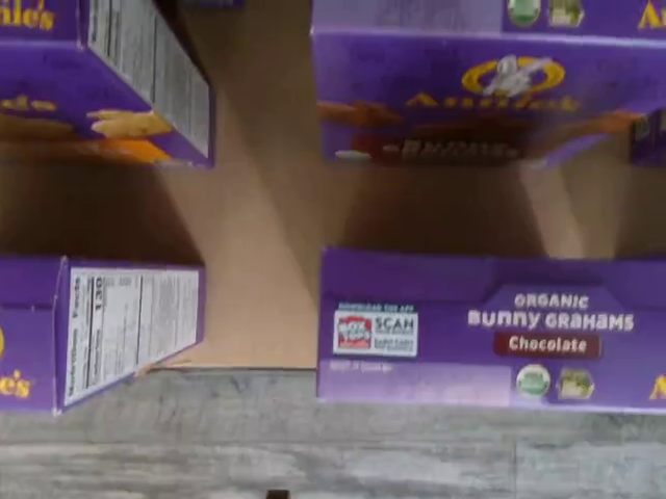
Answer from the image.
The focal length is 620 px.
**Question:** depth check: the point at 425,148 vs the point at 592,252, which is farther
a: the point at 592,252
b: the point at 425,148
**Answer:** a

**Question:** Distance of the point at 522,64 from the lens?
a: 33cm
b: 51cm
c: 22cm
d: 14cm
**Answer:** c

**Question:** The point at 246,269 vs the point at 478,384, which is nearer the lens?
a: the point at 246,269
b: the point at 478,384
**Answer:** b

**Question:** So how far away from us is the point at 132,171 in this picture?
a: 80cm
b: 38cm
**Answer:** b

**Question:** Give me the depth of the point at 72,127.
a: 49cm
b: 28cm
c: 85cm
**Answer:** b

